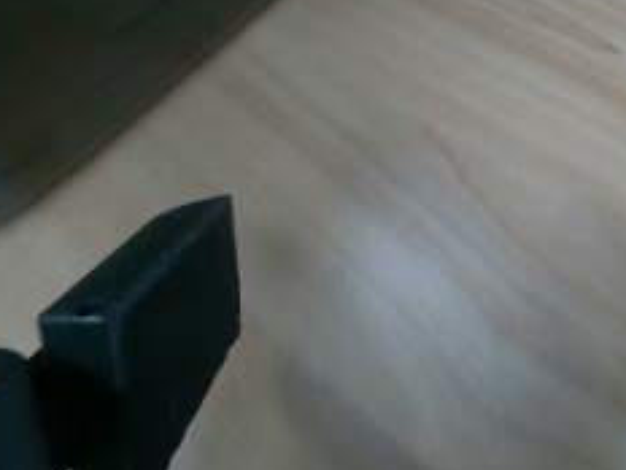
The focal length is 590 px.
* **camera-to-spot at pixel [333, 131] distance (cm):** 14.4
* **camera-to-spot at pixel [303, 252] distance (cm):** 12.9
* **camera-to-spot at pixel [319, 95] distance (cm):** 15.1
* **camera-to-spot at pixel [492, 255] distance (cm):** 12.3
* **camera-to-spot at pixel [58, 282] distance (cm):** 13.2
* **camera-to-spot at pixel [578, 438] distance (cm):** 10.3
* **range to the spot at pixel [195, 22] (cm):** 16.8
